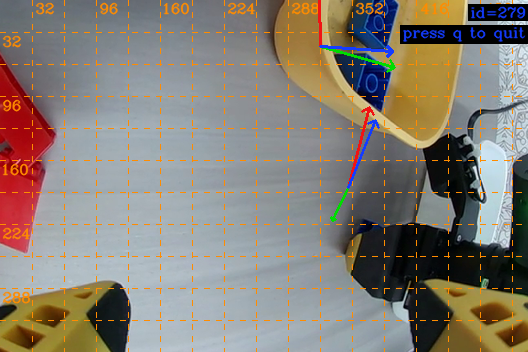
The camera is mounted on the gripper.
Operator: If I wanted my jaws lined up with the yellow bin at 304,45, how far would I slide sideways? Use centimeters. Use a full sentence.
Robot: The off-center distance of the yellow bin at 304,45 from the gripper centerline is 2.6 centimetres right.
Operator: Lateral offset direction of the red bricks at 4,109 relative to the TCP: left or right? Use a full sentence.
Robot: Relative to the end effector, the red bricks at 4,109 falls on the left.
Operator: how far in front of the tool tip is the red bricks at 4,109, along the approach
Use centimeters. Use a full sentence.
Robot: The forward offset of the red bricks at 4,109 from the gripper's fingertips along the gripper's axis is 5.8 centimetres.
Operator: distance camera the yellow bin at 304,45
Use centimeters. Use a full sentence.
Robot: The scene depth at the yellow bin at 304,45 is 18.9 centimetres.
